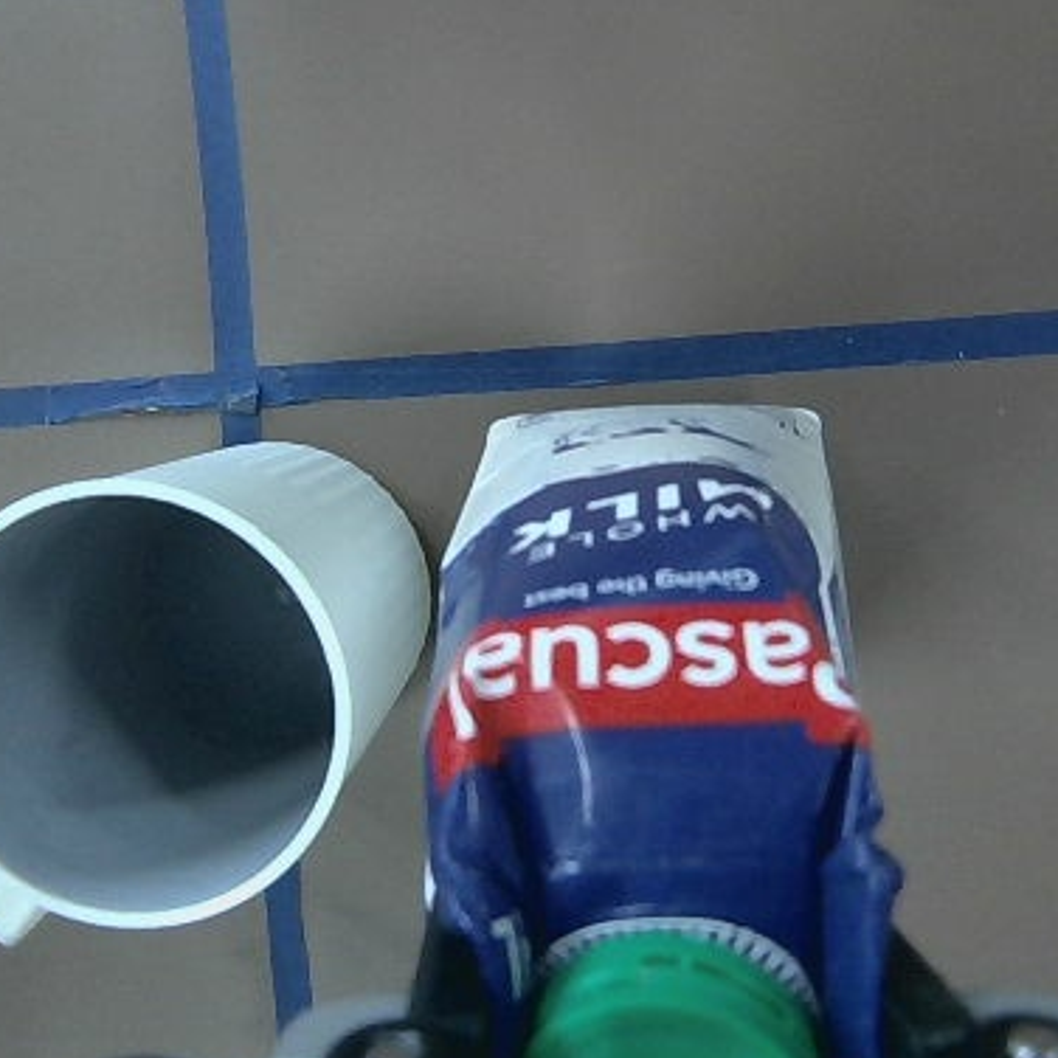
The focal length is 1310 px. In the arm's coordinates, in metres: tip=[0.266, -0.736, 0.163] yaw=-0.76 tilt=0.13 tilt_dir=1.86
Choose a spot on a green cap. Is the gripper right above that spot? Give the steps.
Green cap: pixel (668, 1050)
Going straight down, the gripper lands at: (647, 932)
Error right in the image ≈ 0.004 m
Error up in the image ≈ 0.006 m (measured parallel to the ground, though from here the point appears below the landing spot)
Image right, in the arm's axes = (cos(yaw), sin(yaw)) = (cos(-0.76), sin(-0.76)) = (0.725, -0.689)
Image up, in the arm's axes = (-sin(yaw), cos(yaw)) = (0.689, 0.725)
Move = error right × image right + error up × image up = 0.004 × (0.725, -0.689) + 0.006 × (0.689, 0.725) = (0.007, 0.002) m
Target = tip + move = (0.266, -0.736) + (0.007, 0.002) = (0.273, -0.734) m
Distance to move = √(0.007² + 0.002²) = 0.007 m
Lined up (within 0.02 m)? 0.007 < 0.02, so yes
